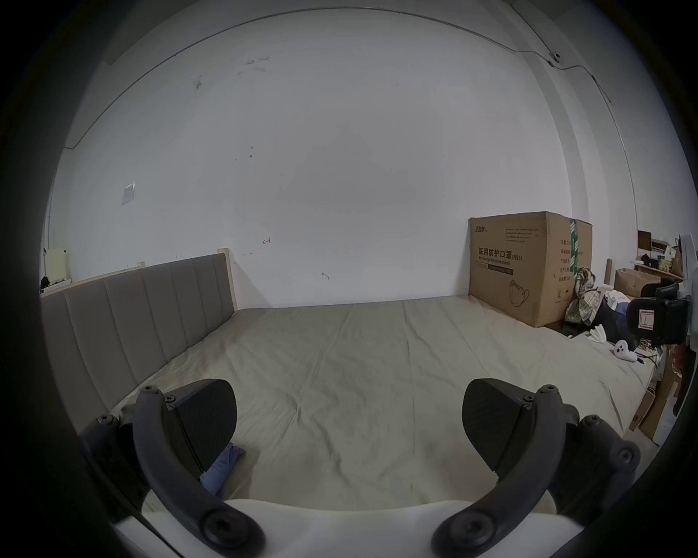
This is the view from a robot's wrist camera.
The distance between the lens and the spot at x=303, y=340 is 75.1 centimeters.
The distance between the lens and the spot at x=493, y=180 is 108.0 centimeters.
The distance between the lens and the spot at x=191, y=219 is 105.5 centimeters.
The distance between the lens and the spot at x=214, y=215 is 106.5 centimeters.
